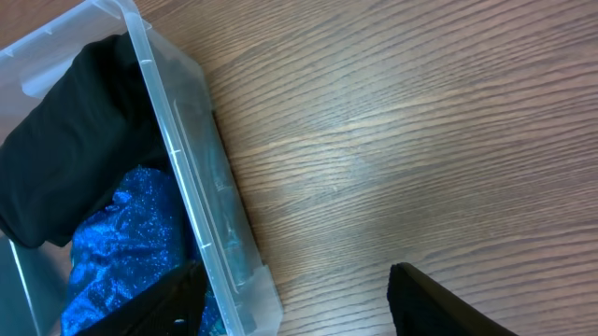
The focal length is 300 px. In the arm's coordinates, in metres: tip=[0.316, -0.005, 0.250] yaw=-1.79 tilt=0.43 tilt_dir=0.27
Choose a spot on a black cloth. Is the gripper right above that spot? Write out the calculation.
Black cloth: pixel (86, 136)
Spot straight below the gripper: (346, 186)
Offset right in the image: about -0.211 m
Offset up in the image: about 0.052 m
Image right, in the arm's axes = (cos(yaw), sin(yaw)) = (cos(-1.79), sin(-1.79)) = (-0.217, -0.976)
Image up, in the arm's axes = (-sin(yaw), cos(yaw)) = (0.976, -0.217)
Move = offset right * image right + offset up * image up = -0.211 * (-0.217, -0.976) + 0.052 * (0.976, -0.217) = (0.097, 0.195) m
New position = tip + move = (0.316, -0.005) + (0.097, 0.195) = (0.413, 0.190) m
Distance to move = sqrt(0.097^2 + 0.195^2) = 0.218 m
Lined up (within 0.02 m)? 0.218 >= 0.02, so no
